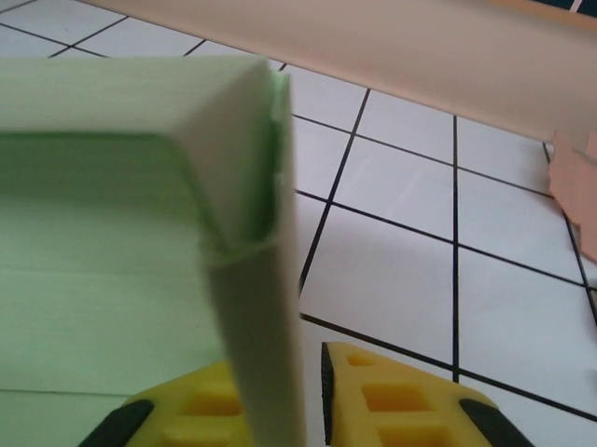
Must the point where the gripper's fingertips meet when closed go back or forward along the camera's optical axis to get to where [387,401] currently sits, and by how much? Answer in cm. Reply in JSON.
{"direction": "back", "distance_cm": 2.2}

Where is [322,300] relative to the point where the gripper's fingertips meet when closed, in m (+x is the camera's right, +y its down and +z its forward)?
(0.013, 0.010, 0.132)

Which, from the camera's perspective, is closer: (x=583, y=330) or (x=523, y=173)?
(x=583, y=330)

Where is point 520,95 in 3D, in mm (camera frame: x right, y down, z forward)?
(249, -148, 408)

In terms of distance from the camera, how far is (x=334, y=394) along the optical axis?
0.217ft

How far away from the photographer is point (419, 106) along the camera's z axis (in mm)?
405

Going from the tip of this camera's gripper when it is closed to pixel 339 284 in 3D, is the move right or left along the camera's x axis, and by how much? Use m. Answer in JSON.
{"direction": "right", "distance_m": 0.024}

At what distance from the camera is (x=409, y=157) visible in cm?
33.9

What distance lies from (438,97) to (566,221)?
0.199 meters

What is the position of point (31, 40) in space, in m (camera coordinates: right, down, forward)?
(-0.267, -0.187, 0.366)

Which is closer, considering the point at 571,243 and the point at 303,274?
the point at 303,274

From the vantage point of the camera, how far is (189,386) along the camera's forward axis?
0.223 ft

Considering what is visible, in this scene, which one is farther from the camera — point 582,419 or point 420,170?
point 420,170

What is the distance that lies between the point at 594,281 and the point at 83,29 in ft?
1.770

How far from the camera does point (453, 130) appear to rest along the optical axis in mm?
385

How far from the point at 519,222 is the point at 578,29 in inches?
8.45

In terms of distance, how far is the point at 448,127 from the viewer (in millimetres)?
387

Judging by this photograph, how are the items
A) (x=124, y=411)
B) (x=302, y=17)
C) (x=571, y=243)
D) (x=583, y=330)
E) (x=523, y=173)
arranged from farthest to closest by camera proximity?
(x=302, y=17)
(x=523, y=173)
(x=571, y=243)
(x=583, y=330)
(x=124, y=411)

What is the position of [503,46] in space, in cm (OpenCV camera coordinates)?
(21.4, -19.0, 38.1)

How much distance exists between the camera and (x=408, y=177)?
31.9 cm

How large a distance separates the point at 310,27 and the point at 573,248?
0.347m

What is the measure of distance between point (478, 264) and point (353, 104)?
21.0 centimetres

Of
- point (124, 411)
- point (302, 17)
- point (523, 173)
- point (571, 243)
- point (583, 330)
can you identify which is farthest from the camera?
point (302, 17)

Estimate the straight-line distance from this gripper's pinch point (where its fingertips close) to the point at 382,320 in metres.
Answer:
0.140

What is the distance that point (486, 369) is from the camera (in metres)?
0.212

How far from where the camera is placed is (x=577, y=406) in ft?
0.677

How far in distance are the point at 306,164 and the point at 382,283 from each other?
0.401 feet
